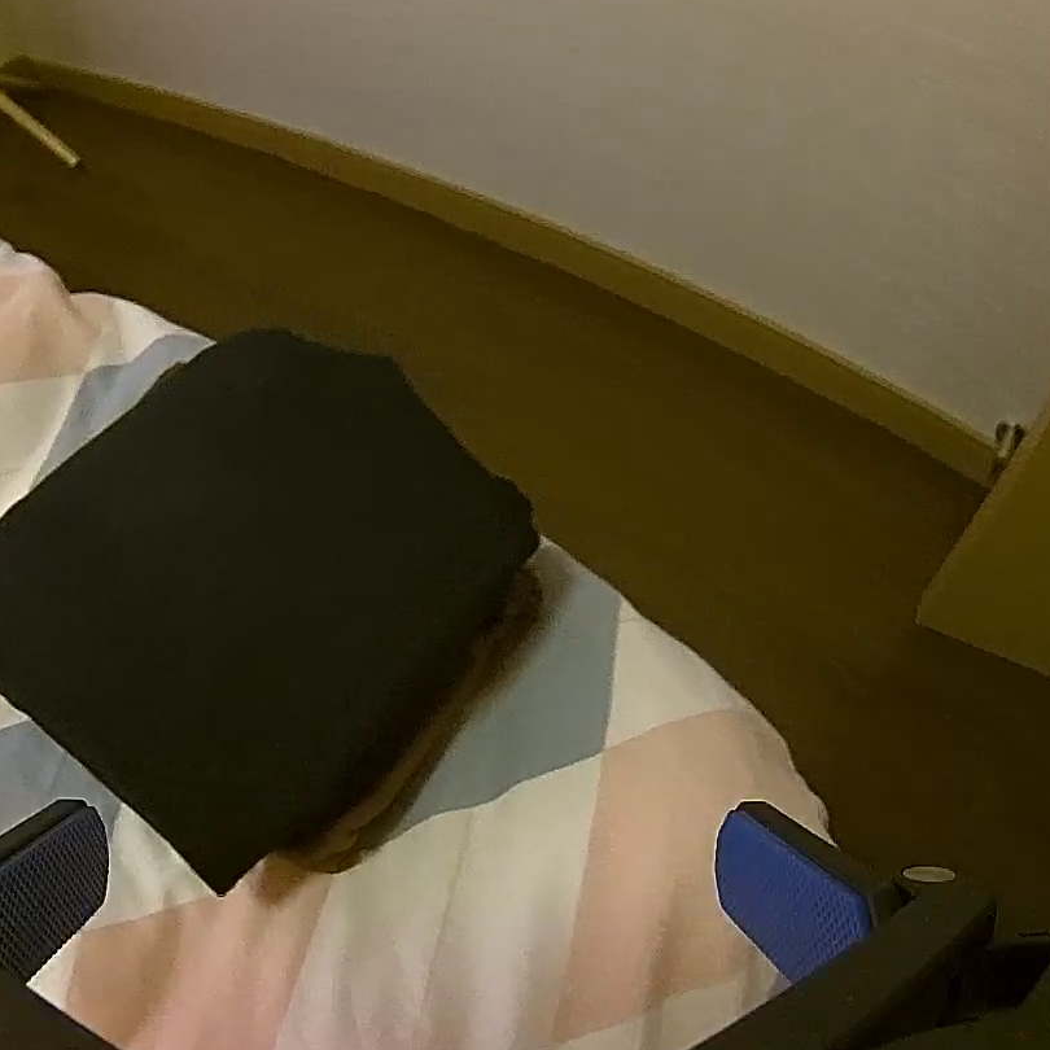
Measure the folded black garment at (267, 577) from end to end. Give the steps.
Physical size: about 23.3 cm
Edges: (93, 777), (423, 399)
Apparent size = sqrt((423 - 93)^2 + (777 - 399)^2) = 502 px
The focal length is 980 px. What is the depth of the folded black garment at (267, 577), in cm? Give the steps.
Depth = focal length * physical size / apparent size = 980 * 23.3 / 502 = 45.5 cm
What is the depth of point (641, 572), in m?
1.173
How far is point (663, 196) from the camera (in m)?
1.224
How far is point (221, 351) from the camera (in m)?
0.508
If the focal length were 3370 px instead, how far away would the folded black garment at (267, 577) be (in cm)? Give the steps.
Depth = focal length * physical size / apparent size = 3370 * 23.3 / 502 = 156.4 cm
